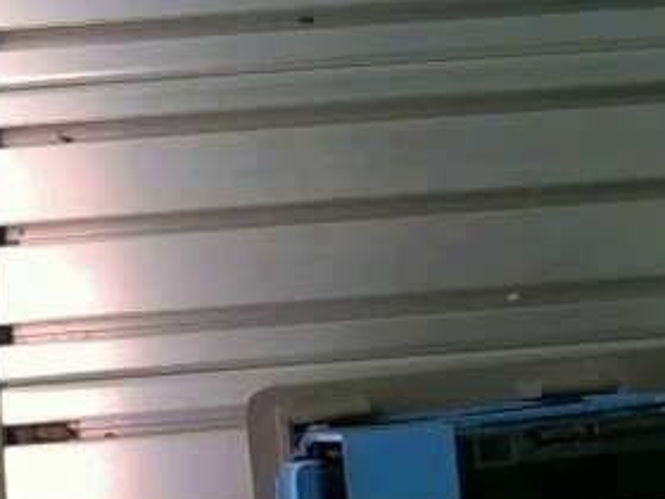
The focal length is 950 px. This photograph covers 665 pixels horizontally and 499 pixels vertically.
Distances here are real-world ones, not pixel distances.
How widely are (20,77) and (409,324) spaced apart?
18.8 centimetres

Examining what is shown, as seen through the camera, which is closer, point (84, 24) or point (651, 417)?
point (651, 417)

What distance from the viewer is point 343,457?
215mm

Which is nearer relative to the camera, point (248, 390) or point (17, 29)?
point (248, 390)

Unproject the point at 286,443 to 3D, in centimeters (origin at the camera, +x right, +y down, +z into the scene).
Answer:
(-1.8, 7.5, 35.8)

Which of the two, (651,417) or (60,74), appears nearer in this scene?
(651,417)

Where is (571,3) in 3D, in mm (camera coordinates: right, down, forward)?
(100, -102, 404)

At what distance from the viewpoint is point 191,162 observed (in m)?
0.390

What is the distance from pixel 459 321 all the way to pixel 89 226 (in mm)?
155

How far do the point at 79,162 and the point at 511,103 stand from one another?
179 millimetres

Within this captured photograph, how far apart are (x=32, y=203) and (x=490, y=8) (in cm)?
20.5

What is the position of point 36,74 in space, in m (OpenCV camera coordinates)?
(-0.121, -0.070, 0.395)

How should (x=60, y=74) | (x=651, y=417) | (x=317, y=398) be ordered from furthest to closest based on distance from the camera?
1. (x=60, y=74)
2. (x=317, y=398)
3. (x=651, y=417)

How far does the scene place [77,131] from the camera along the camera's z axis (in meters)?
0.394

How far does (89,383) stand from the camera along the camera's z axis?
37.6 cm

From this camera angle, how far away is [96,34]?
15.72 inches

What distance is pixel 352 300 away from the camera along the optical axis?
0.383 metres

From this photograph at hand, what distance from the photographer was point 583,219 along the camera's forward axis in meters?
0.387

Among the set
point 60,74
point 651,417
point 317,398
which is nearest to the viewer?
point 651,417

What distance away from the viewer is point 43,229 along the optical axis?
388 millimetres

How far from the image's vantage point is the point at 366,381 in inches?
14.69

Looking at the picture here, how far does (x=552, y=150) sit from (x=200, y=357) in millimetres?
166

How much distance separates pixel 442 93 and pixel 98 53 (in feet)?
0.466
